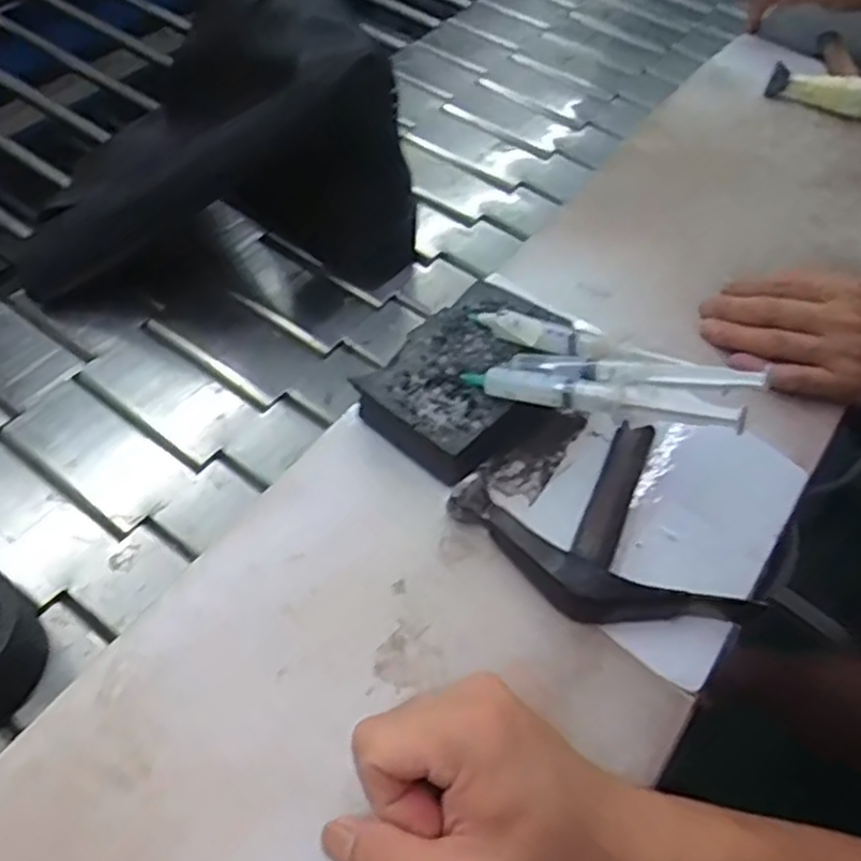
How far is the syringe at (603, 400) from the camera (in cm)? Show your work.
Edges: (461, 379), (746, 415)
Actual size ≈ 15.3 cm
Apparent size = √((746 − 461)² + (415 − 379)²) = 287 px
Focal length ≈ 780 px
Depth = focal length × actual size / apparent size = 780 × 15.3 / 287 = 41.6 cm
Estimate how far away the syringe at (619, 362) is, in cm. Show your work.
Edges: (472, 316), (765, 387)
Actual size ≈ 17.0 cm
Apparent size = √((765 − 472)² + (387 − 316)²) = 301 px
Depth = focal length × actual size / apparent size = 780 × 17.0 / 301 = 44.1 cm
